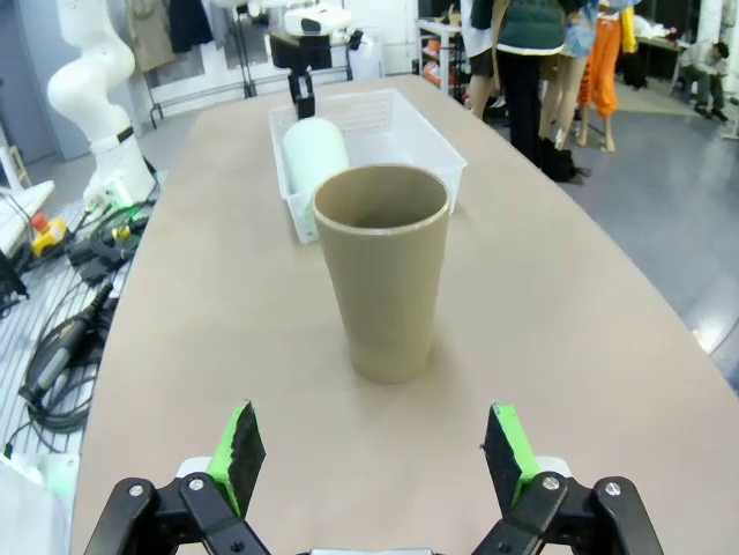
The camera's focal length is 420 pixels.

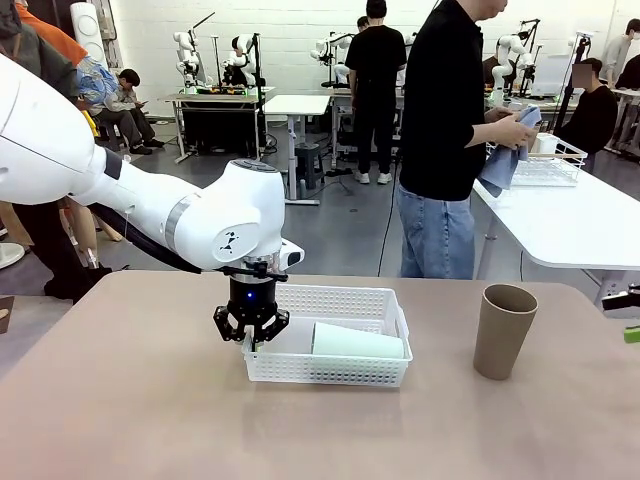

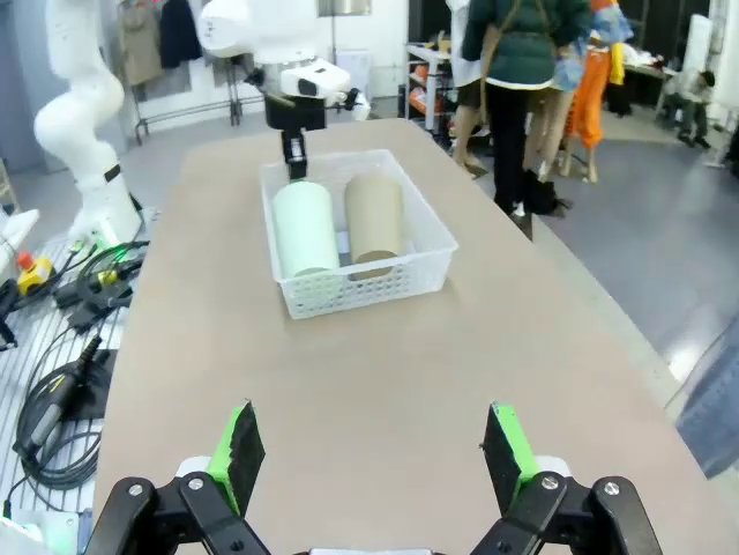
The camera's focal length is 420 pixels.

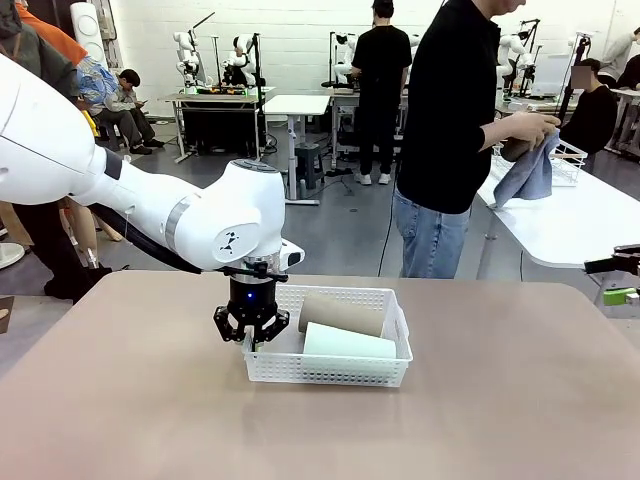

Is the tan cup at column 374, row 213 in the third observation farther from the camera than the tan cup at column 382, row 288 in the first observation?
yes

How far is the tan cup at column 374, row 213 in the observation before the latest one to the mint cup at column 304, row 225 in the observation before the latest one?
8.8 centimeters

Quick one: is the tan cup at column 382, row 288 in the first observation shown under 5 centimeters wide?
no

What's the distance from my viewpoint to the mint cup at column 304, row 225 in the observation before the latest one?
50.0 centimeters

